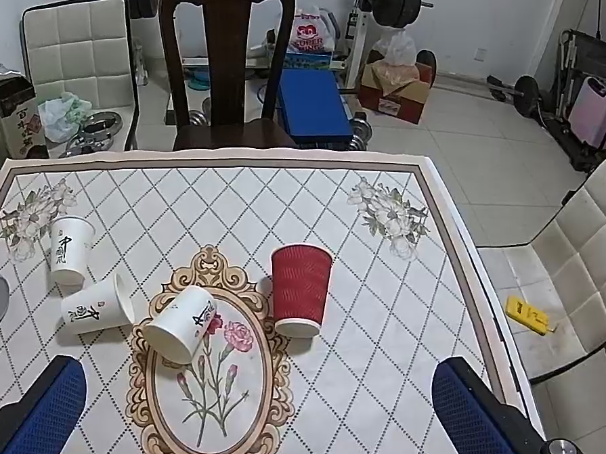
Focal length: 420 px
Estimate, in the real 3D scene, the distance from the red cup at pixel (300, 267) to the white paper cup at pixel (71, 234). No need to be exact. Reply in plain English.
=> The white paper cup at pixel (71, 234) lies at a distance from the red cup at pixel (300, 267) of about 33 centimetres.
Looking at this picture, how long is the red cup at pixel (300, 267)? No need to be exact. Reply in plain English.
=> Based on the photo, the length of the red cup at pixel (300, 267) is estimated at 12 centimetres.
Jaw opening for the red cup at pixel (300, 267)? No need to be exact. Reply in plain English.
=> Side to side, the width of the red cup at pixel (300, 267) is about 7 centimetres.
